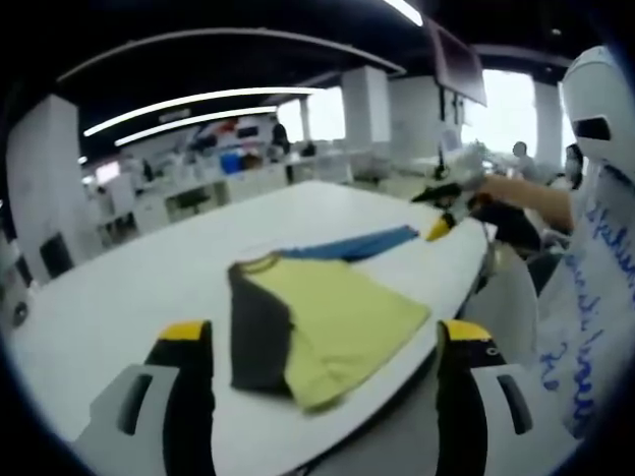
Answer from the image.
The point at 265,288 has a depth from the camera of 19 inches.
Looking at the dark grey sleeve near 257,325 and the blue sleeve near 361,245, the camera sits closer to the dark grey sleeve.
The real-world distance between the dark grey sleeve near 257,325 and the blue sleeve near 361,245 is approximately 15 inches.
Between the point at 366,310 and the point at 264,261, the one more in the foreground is the point at 366,310.
